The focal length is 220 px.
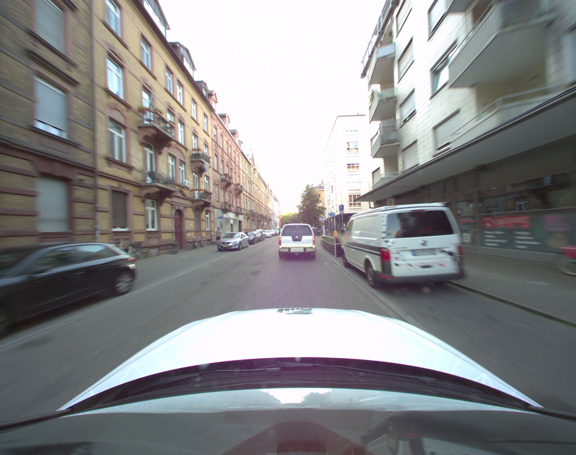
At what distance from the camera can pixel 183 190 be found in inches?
694

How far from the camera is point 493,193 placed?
9837 mm

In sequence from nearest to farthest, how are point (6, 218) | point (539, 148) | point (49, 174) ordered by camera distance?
1. point (539, 148)
2. point (6, 218)
3. point (49, 174)

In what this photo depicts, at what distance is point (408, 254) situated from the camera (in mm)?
4682

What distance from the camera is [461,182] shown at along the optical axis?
361 inches

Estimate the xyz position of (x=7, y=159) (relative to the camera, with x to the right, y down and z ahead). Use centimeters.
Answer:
(-921, -212, 698)

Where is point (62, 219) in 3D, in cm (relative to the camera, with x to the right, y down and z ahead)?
(-940, -27, 883)

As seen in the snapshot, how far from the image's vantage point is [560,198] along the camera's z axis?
19.8 ft

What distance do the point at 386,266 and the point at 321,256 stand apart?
22.3ft

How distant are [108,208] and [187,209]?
25.6 ft

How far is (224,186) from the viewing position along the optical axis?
89.9ft

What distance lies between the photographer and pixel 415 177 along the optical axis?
33.7ft

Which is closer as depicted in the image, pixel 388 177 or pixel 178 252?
pixel 388 177

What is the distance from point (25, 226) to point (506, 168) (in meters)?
16.5

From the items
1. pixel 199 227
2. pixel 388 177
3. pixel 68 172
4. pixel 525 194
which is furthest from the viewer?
pixel 199 227

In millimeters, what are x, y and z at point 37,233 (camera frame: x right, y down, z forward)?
(-9030, 258, 7633)

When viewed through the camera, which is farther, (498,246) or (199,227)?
(199,227)

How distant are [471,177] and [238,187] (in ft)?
96.4

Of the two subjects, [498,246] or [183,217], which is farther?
[183,217]

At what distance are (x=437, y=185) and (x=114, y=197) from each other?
16.6m

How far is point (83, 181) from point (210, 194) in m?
12.3

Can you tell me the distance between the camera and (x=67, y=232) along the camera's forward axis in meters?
8.77

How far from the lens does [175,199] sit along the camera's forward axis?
16790mm
